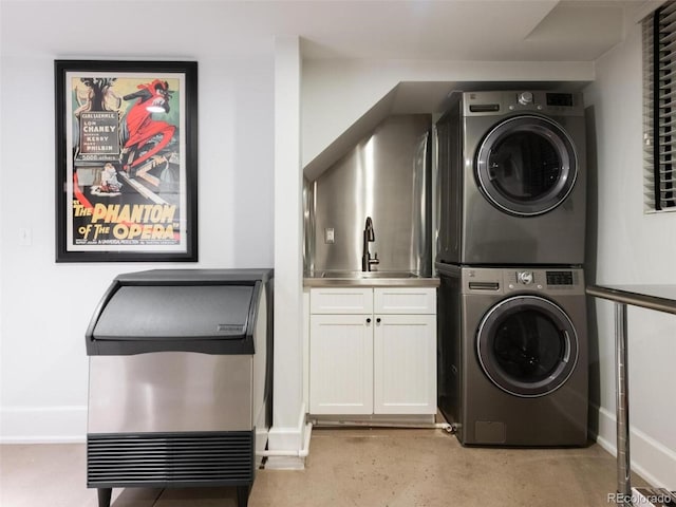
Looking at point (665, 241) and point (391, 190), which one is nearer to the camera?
point (665, 241)

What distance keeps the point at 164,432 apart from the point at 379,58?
7.42 feet

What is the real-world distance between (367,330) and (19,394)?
2179mm

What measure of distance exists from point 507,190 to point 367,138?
115 cm

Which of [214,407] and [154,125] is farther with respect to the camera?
[154,125]

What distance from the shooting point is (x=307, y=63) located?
2348 millimetres

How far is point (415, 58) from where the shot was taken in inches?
91.8

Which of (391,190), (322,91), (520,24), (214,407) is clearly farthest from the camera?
(391,190)

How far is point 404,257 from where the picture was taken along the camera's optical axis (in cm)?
300

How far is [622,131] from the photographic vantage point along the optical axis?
216 cm

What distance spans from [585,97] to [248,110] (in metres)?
2.14

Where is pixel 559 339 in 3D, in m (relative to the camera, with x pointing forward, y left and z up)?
(2.26, -1.28, -0.50)

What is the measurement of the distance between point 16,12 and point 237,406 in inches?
85.9

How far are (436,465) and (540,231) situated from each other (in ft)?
4.63

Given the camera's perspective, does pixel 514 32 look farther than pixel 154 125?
No

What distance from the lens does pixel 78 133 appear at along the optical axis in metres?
2.41

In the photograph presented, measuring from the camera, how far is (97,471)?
162cm

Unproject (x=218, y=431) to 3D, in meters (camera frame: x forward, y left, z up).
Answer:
(1.65, 0.51, -0.75)

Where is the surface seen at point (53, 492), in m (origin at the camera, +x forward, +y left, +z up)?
(1.85, 1.35, -1.13)

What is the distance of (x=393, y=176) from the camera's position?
298 cm

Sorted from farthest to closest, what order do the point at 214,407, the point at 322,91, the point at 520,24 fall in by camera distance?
1. the point at 322,91
2. the point at 520,24
3. the point at 214,407

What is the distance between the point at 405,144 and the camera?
9.77ft

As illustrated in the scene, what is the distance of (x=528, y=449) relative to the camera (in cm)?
223
